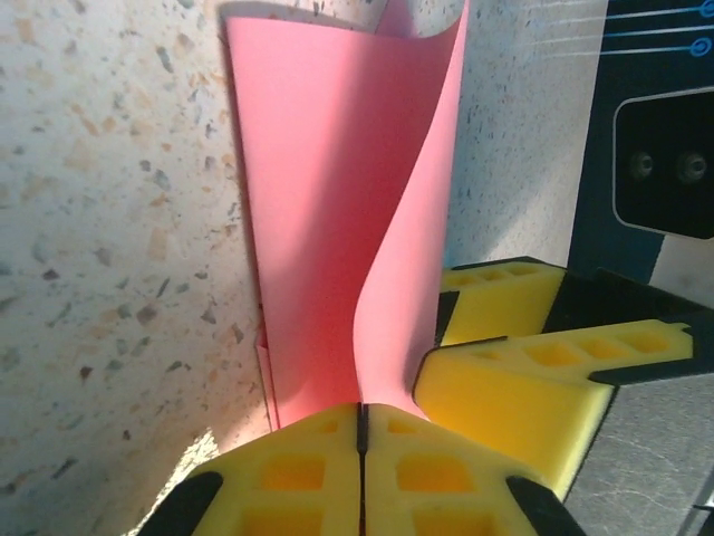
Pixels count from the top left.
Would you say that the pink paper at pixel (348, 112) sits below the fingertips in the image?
No.
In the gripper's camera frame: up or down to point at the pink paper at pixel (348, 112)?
That's a move up.
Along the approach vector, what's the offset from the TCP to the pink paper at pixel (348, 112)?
About 1.0 inches.
